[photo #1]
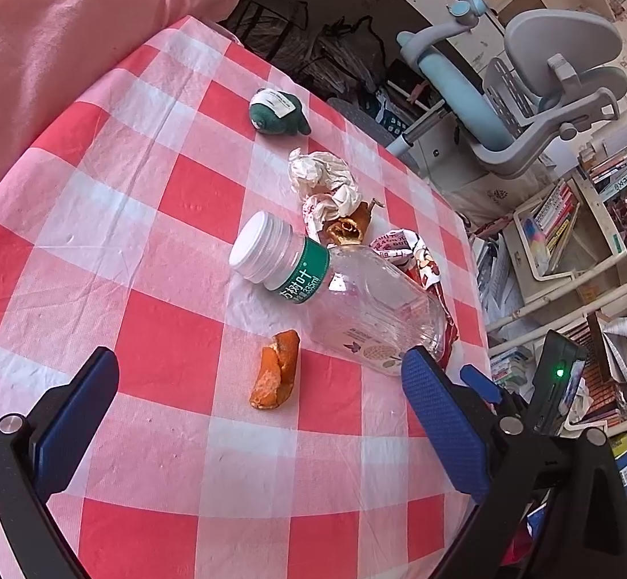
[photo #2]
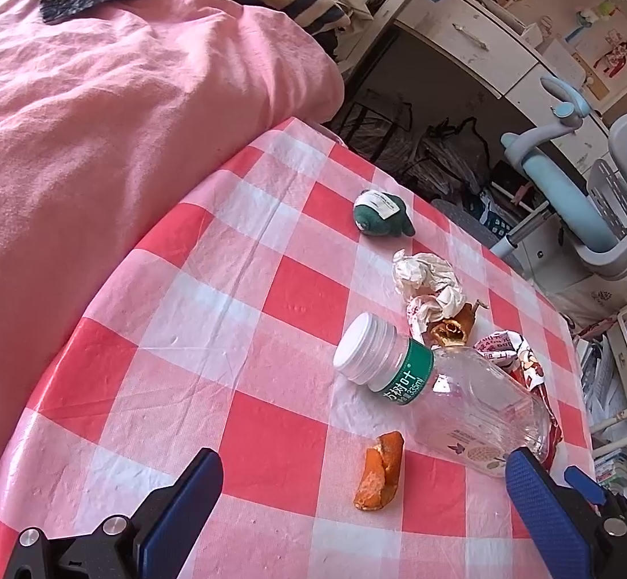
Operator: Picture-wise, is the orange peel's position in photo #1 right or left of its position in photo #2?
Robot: left
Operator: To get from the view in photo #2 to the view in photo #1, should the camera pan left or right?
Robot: right
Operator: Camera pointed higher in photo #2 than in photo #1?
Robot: yes
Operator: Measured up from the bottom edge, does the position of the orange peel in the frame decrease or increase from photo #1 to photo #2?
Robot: decrease
